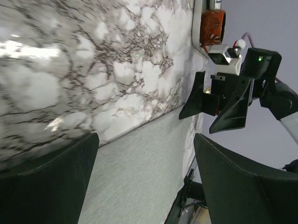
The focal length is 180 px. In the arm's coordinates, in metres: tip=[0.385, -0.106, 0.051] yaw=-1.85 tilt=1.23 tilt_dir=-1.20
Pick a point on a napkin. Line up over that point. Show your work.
Napkin: at (139, 172)
Going straight down, the gripper lands at: (103, 130)
Gap right in the picture ~ 0.076 m
Gap up in the picture ~ -0.090 m
Picture right, in the arm's axes = (cos(yaw), sin(yaw)) = (cos(-1.85), sin(-1.85)) = (-0.276, -0.961)
Picture up, in the arm's axes = (-sin(yaw), cos(yaw)) = (0.961, -0.276)
Move = gap right * picture right + gap up * picture up = 0.076 * (-0.276, -0.961) + (-0.090) * (0.961, -0.276) = (-0.107, -0.048) m
Goal = tip + move = (0.385, -0.106) + (-0.107, -0.048) = (0.278, -0.154) m
Length of the move = sqrt((-0.107)**2 + (-0.048)**2) = 0.117 m
Lined up to begin with (within 0.02 m)? 0.117 >= 0.02, so no
